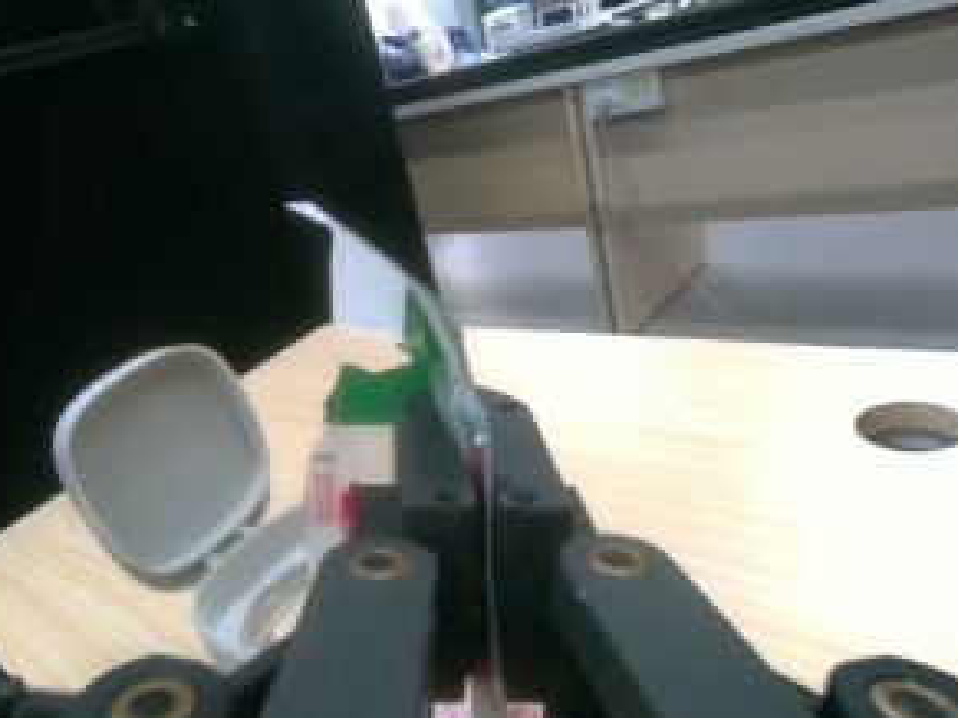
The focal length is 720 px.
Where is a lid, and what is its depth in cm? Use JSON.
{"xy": [159, 436], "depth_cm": 25.9}
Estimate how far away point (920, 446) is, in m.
0.366
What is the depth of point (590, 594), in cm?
6.4
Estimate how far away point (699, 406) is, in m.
0.451
